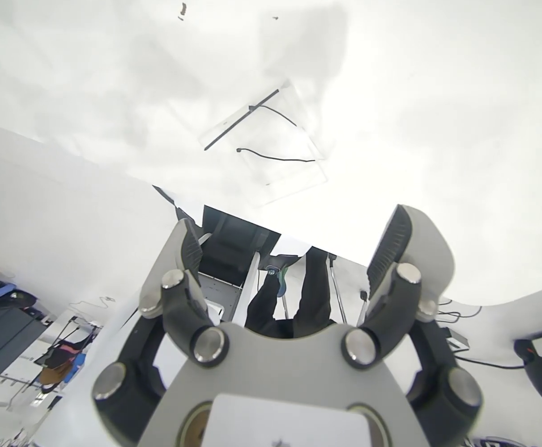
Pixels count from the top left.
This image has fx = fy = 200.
Question: Camera distance of pixel (512,337)? Reply in plain English.
Answer: About 1429 millimeters.

Question: What distance is pixel (57,353) from the camera at? Reply in plain English.
Answer: About 3233 millimeters.

Question: How far away from the viewer does pixel (514,168) sit? Reply in plain English.
Answer: Roughly 167 millimeters from the viewpoint.

Question: What's the camera depth reading for pixel (498,398)? Reply in plain English.
Answer: 2043 millimeters from the camera.

Question: Depth estimate for pixel (407,189), please. Reply in plain English.
Answer: 211 millimeters or so.

Question: how far apart pixel (407,189) and pixel (439,95)
Reply in plain English.
Answer: roughly 96 millimeters

Question: Depth to pixel (439,95), please. Reply in plain English.
Answer: Roughly 145 millimeters from the viewpoint.

Question: Find the real distance, not the image one, between pixel (514,168) and pixel (57,353). Reply in plain English.
Answer: 4784 millimeters or so.

